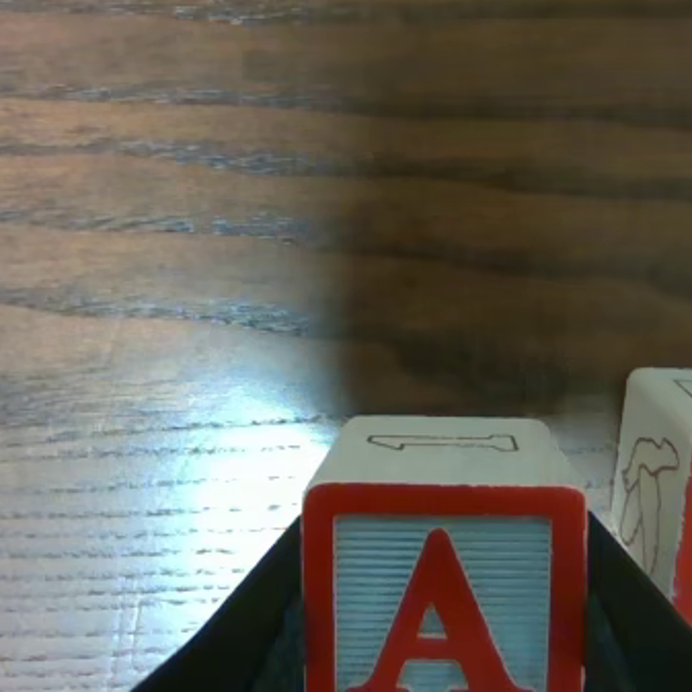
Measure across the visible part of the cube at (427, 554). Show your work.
Physical size ≈ 3.1 cm
Edges: (302, 554), (584, 554)
Size in the image = 584 - 302 = 282 px
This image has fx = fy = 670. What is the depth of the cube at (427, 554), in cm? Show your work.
Distance from the camera = focal length · physical size / size in the image = 670 · 3.1 / 282 = 7.4 cm
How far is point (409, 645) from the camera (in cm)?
7.2
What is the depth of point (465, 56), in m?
0.10
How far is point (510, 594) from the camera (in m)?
0.07
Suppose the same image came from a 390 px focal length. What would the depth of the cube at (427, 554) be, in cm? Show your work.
Distance from the camera = focal length · physical size / size in the image = 390 · 3.1 / 282 = 4.3 cm
